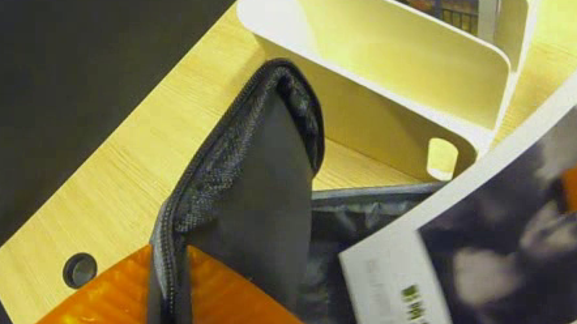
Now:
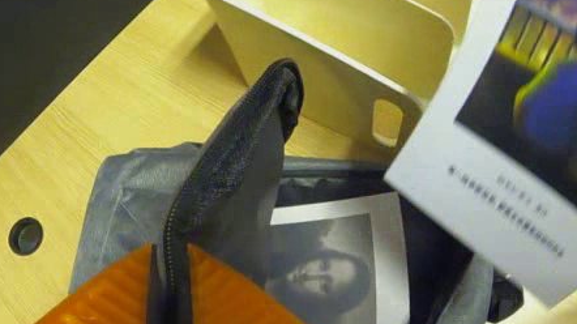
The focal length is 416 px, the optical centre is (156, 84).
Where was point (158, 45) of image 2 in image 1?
[210, 80]
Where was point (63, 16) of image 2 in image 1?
[115, 54]
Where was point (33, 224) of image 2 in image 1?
[87, 258]
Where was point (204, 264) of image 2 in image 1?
on the gripper
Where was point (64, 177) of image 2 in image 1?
[119, 214]
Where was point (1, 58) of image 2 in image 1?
[55, 97]
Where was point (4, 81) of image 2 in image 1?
[58, 120]
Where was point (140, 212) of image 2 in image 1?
hidden
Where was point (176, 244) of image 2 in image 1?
on the gripper
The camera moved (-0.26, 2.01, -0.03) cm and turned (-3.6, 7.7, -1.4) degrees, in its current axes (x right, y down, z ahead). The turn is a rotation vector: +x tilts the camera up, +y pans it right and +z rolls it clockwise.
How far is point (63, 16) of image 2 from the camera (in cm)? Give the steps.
Match in image 1: (115, 54)
Lens distortion: too large to triangulate
Depth by eye ~ 51.9 cm
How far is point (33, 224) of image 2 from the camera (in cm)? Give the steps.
Match in image 1: (87, 258)
Lens distortion: too large to triangulate
Depth by eye ~ 49.5 cm
